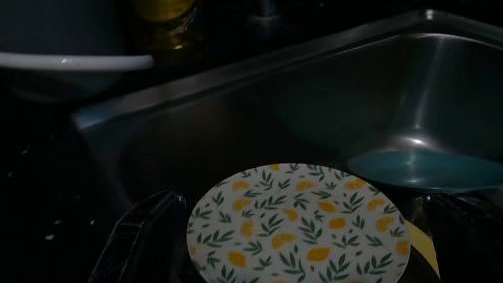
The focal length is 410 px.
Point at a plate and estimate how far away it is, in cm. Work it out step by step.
Position in the image: (288, 240)
Endpoints: (187, 243), (408, 234)
Apparent span = √((408 − 187)² + (243 − 234)²) = 221 px
Physical span ≈ 18.8 cm
Distance = focal length × physical span / apparent span = 410 × 18.8 / 221 = 34.9 cm
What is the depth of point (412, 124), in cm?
62.7
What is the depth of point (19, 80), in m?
0.347
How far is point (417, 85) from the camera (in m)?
0.596
